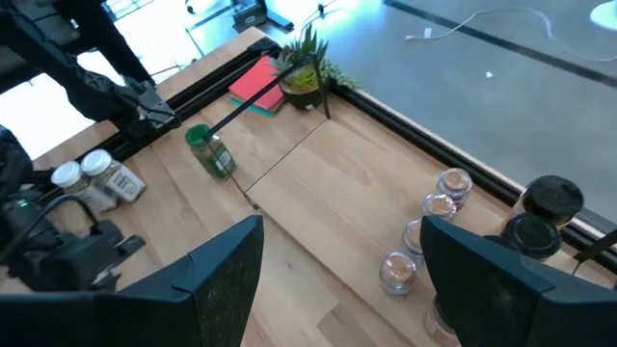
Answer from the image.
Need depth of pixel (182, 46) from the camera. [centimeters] 246.4 cm.
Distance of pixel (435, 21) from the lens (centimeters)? 207.6 cm.
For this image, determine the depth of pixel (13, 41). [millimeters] 438 mm.
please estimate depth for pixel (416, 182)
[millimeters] 454 mm.
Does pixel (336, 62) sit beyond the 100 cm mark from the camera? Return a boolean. True
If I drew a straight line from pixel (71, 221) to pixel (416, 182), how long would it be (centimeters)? 63.5 cm.
